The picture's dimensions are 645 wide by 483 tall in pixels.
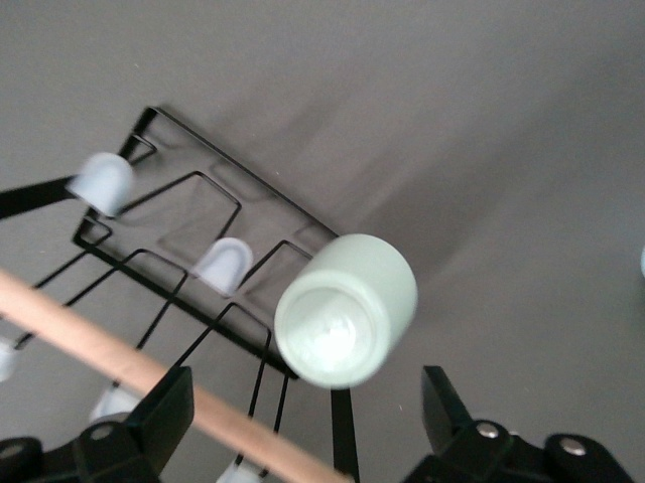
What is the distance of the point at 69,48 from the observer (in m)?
0.280

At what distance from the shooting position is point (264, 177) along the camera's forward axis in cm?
31.2

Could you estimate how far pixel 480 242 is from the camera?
1.094ft

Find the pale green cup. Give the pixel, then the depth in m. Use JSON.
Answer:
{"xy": [347, 310], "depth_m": 0.169}

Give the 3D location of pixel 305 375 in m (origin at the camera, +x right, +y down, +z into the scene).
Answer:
(-0.009, 0.059, 0.173)

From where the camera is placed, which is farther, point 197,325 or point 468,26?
point 197,325

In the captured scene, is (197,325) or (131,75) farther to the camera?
(197,325)

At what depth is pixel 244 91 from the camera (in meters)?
0.293

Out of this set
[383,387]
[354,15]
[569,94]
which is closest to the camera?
[354,15]

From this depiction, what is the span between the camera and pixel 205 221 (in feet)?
1.048

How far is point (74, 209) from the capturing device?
313 mm

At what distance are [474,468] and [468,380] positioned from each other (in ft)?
1.027

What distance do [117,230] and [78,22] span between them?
0.154m

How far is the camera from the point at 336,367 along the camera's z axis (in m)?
0.172

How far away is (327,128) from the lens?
302mm

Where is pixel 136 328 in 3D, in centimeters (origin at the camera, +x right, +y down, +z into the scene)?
(-16.7, 7.6, 34.4)

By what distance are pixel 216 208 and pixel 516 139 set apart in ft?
0.813

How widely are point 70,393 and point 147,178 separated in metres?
0.222
